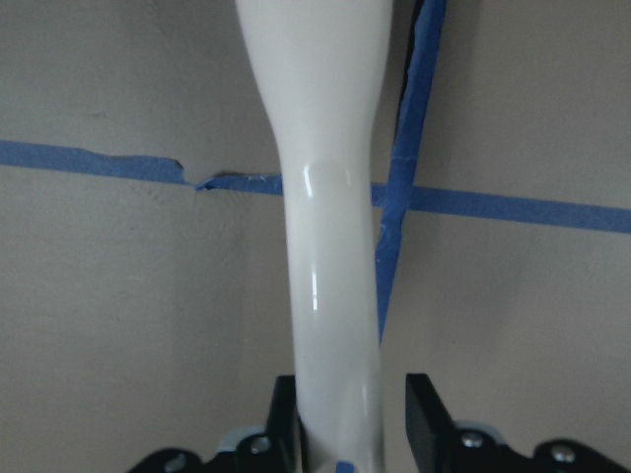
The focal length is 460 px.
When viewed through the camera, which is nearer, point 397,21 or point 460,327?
point 397,21

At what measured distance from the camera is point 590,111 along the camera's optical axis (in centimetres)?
16.2

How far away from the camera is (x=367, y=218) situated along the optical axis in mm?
123

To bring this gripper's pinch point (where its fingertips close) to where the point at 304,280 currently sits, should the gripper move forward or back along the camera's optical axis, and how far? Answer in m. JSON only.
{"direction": "back", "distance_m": 0.036}

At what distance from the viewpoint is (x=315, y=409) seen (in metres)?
0.128

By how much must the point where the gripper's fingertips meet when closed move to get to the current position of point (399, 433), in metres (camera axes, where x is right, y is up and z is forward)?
(0.029, -0.041, 0.070)

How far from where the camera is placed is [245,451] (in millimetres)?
109

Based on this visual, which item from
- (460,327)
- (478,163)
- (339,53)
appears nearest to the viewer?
(339,53)

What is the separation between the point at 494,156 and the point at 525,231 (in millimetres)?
35

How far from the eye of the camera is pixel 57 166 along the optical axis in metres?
0.178

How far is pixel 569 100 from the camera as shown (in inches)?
6.32

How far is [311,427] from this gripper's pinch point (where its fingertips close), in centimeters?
3.3

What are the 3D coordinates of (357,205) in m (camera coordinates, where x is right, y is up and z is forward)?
(0.009, 0.007, 0.120)

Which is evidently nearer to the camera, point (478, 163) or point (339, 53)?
point (339, 53)

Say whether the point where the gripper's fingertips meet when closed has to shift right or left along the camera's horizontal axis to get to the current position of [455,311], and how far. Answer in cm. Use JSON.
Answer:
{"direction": "right", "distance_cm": 4.8}

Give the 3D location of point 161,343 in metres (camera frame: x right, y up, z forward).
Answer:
(-0.074, -0.051, 0.212)

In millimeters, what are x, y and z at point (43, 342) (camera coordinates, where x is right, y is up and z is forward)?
(-131, -51, 214)

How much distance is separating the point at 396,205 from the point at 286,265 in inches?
2.07

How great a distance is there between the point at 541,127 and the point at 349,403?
4.65 inches

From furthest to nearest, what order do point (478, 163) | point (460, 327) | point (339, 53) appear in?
point (460, 327) → point (478, 163) → point (339, 53)

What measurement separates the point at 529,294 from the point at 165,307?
159mm

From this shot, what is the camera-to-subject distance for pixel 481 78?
0.158 m

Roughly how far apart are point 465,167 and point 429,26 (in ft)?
0.170

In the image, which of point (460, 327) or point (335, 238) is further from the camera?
point (460, 327)

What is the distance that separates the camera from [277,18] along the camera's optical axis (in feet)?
0.362

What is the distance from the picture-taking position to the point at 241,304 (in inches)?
7.92
